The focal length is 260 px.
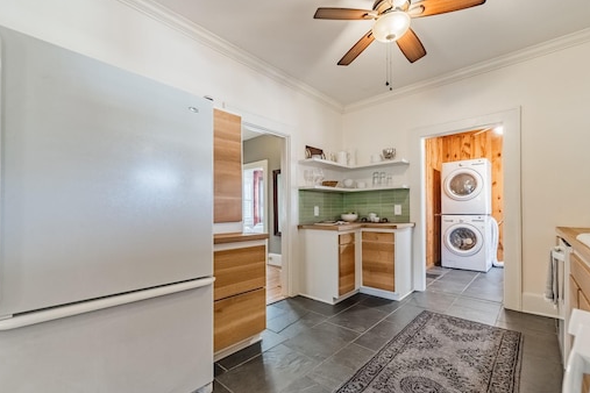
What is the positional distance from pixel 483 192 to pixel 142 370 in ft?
16.5

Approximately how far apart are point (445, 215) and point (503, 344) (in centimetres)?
307

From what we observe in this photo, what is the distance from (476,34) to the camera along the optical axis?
252cm

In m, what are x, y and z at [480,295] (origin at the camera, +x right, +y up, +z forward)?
(2.18, -1.20, 3.14)

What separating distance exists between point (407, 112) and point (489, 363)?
2858 millimetres

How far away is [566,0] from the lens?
7.12ft

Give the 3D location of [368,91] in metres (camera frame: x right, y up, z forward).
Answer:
(0.95, 1.37, 3.62)

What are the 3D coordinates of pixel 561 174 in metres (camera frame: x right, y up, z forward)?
(2.48, 0.19, 2.59)

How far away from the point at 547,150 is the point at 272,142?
3768 millimetres

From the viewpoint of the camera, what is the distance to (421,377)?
1.60 m

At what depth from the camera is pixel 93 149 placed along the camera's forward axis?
108 cm

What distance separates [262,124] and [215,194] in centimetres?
110

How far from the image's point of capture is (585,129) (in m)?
2.51

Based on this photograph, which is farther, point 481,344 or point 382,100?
point 382,100

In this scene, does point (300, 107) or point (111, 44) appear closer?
point (111, 44)

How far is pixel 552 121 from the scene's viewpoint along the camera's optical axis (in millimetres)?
2653

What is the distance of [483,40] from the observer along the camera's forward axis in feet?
8.57

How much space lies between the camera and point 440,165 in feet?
17.4

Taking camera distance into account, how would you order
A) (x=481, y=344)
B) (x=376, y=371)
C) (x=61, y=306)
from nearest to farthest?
1. (x=61, y=306)
2. (x=376, y=371)
3. (x=481, y=344)

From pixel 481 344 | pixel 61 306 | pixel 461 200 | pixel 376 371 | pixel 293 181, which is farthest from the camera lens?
pixel 461 200

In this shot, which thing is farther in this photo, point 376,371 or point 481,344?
point 481,344

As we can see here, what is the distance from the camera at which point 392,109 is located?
12.1ft

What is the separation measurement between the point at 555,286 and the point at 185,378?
2.66 metres
